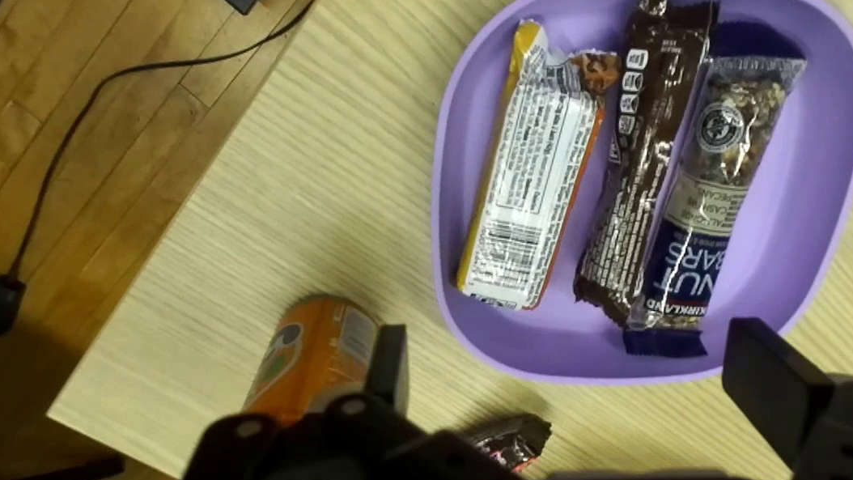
What's the physical length of the white-labelled bar @ 527,188? 4.5 inches
Say which is nearer to the lens: the orange can or the dark wrapped bar @ 507,439. the orange can
Estimate the true distance between the brown-wrapped bar @ 644,155 and the orange can @ 311,358. 6.4 inches
Calculate the distance from the nut bar @ 710,195 to the white-labelled bar @ 527,188. 3.2 inches
Can you estimate how wide the white-labelled bar @ 527,188 actually is? 1.6 inches
How far is the purple tray @ 791,203 from the dark wrapped bar @ 507,439? 7.3 inches
